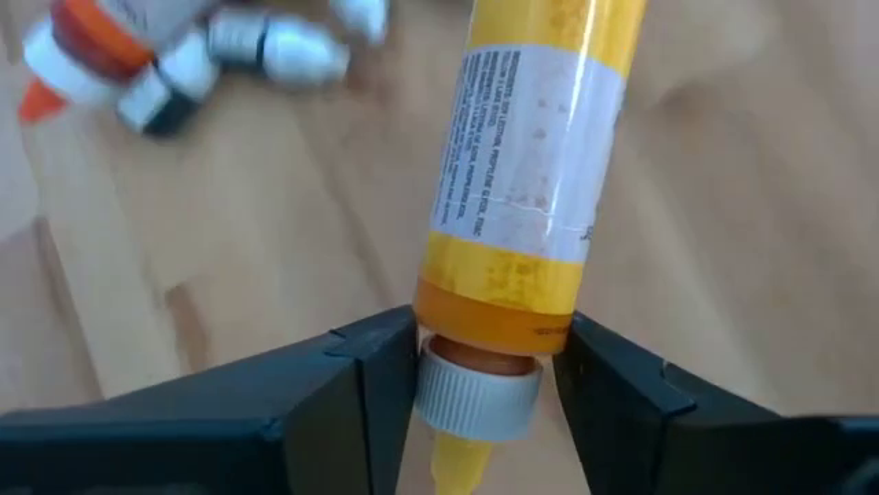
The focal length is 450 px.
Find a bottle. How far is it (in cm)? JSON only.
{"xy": [551, 47], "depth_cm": 7.8}
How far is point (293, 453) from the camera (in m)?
0.039
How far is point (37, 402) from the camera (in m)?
0.188
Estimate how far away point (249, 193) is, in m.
0.163
